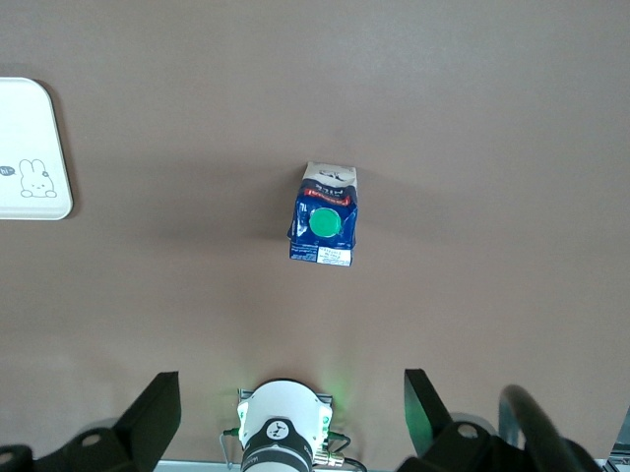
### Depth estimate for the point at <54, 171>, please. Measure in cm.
The point at <54, 171> sits about 61 cm away.

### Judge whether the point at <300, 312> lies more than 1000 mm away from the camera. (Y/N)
N

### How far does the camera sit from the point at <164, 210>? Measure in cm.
Roughly 63 cm.

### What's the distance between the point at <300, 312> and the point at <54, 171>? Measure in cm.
~47 cm

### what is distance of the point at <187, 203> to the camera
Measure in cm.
62 cm, roughly.

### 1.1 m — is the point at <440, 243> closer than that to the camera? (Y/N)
Y

